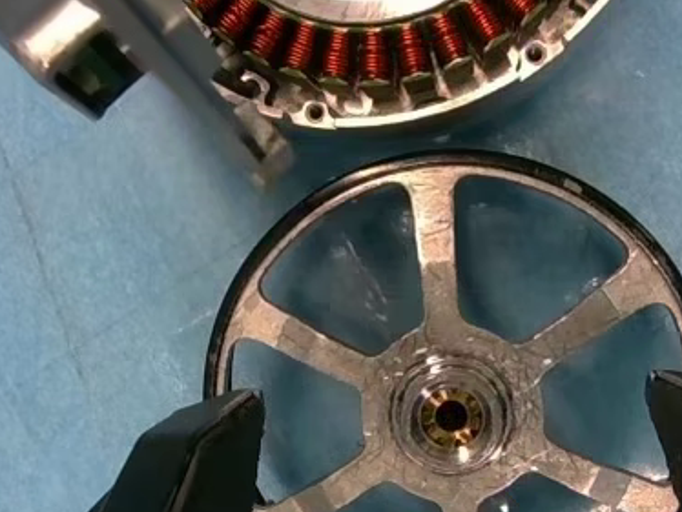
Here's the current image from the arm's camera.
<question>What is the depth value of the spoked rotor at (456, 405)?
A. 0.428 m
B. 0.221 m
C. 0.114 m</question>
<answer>C.</answer>
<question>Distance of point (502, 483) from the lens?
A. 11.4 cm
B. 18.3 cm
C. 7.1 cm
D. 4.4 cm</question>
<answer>A.</answer>
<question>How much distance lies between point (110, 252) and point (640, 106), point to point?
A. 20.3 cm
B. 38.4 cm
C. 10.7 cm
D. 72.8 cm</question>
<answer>C.</answer>
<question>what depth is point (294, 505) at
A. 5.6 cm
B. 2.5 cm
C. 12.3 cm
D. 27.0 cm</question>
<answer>C.</answer>
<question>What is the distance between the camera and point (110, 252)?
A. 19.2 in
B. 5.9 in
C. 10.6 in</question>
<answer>B.</answer>
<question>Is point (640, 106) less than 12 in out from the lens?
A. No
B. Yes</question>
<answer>B.</answer>
